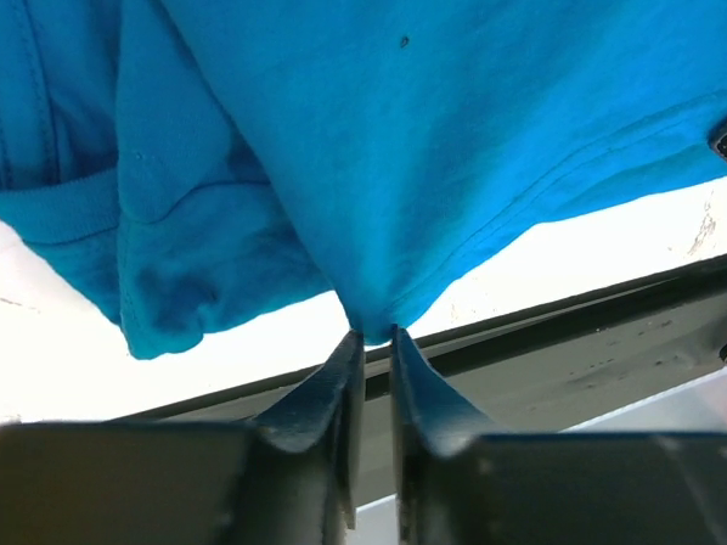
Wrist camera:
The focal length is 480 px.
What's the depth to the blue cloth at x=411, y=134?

about 0.120 m

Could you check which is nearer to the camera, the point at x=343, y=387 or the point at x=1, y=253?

the point at x=343, y=387

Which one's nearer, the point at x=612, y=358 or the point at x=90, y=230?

the point at x=90, y=230

